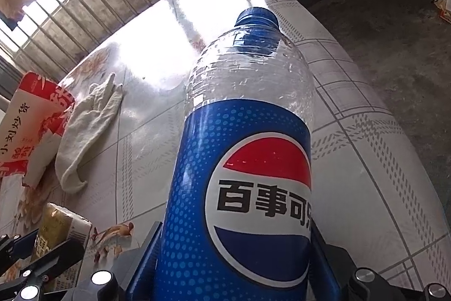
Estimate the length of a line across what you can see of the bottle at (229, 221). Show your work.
Physical size ≈ 5.6 cm
Opposite edges: (164, 219), (309, 224)
Size in the image = √((309 − 164)² + (224 − 219)²) = 145 px
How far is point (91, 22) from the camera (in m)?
1.91
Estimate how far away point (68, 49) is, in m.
2.02
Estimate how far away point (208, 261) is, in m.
0.08
